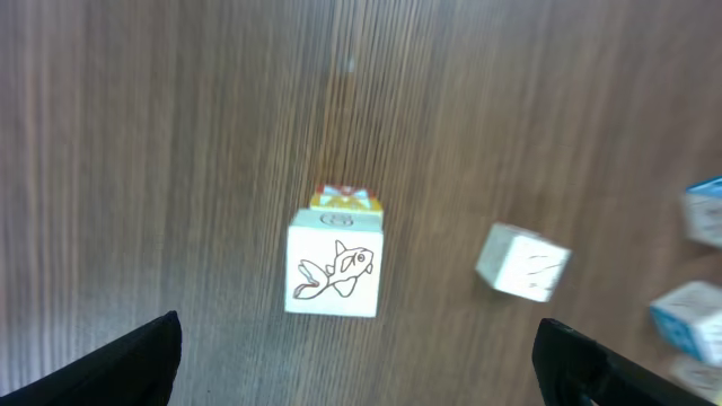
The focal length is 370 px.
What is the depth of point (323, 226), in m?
0.122
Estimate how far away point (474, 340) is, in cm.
22.9
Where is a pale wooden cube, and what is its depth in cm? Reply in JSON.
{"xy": [522, 261], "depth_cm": 18.7}
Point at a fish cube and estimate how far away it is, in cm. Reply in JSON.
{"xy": [688, 309], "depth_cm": 20.9}
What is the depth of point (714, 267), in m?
0.227
